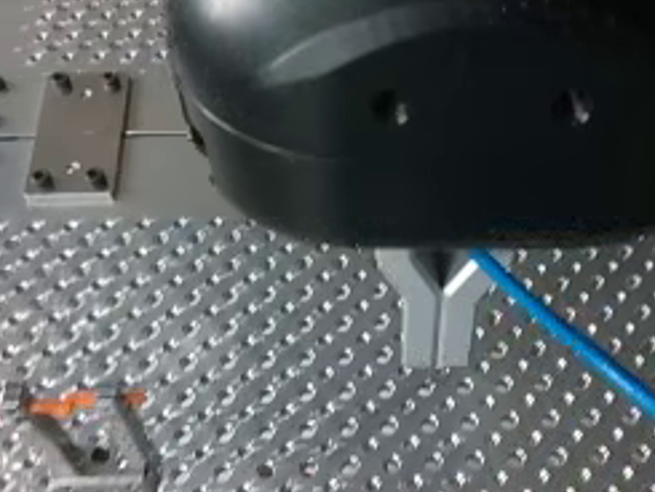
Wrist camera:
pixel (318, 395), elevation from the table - 0.000 m.
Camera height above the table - 0.368 m.
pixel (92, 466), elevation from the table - 0.124 m.
